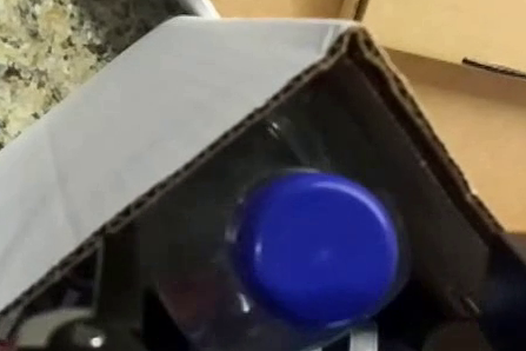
the blue cap seen at (318, 239) broader than 6 centimetres
Nope.
